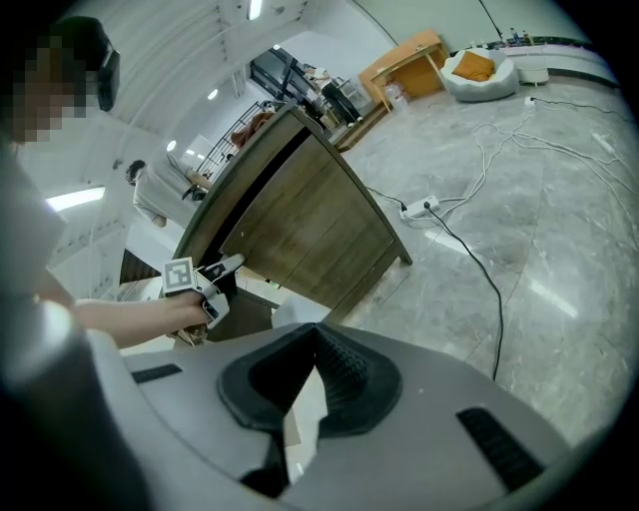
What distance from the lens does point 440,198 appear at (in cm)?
69.3

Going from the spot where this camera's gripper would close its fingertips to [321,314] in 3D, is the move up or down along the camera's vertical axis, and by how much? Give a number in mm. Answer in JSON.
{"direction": "down", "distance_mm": 219}

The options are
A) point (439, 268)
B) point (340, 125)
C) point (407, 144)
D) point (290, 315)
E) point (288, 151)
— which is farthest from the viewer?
point (340, 125)

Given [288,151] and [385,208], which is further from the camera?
[385,208]

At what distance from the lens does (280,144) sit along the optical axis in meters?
0.296

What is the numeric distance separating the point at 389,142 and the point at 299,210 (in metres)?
1.862

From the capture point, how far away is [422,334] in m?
0.461

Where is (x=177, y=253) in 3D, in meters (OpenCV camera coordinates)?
(-0.352, 0.009, 0.296)

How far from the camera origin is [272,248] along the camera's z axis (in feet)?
1.283

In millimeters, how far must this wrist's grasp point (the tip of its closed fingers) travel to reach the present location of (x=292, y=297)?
746

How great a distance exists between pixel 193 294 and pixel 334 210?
39.2cm

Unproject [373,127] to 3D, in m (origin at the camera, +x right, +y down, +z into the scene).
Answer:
(1.023, -2.244, 2.229)

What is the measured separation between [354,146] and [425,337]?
9.274ft

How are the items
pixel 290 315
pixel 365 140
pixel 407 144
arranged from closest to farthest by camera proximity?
1. pixel 290 315
2. pixel 407 144
3. pixel 365 140

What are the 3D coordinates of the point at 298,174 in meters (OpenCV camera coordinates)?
(-0.048, -0.182, 0.340)

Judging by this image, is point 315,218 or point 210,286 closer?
point 210,286

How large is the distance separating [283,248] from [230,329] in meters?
0.482

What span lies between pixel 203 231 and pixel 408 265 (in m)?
0.799

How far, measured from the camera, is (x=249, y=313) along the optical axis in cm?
74.0

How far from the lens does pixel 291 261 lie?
0.428 m

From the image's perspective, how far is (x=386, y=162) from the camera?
4.242ft

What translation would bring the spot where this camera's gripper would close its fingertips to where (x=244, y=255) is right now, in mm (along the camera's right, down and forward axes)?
(-184, -36, 260)

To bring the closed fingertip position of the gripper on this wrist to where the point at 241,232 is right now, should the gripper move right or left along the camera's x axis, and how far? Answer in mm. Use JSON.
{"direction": "left", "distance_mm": 182}

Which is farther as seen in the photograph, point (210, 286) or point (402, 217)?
point (402, 217)

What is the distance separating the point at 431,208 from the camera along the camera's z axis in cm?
68.6

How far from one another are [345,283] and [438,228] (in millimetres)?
555

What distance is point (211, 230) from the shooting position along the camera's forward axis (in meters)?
0.313
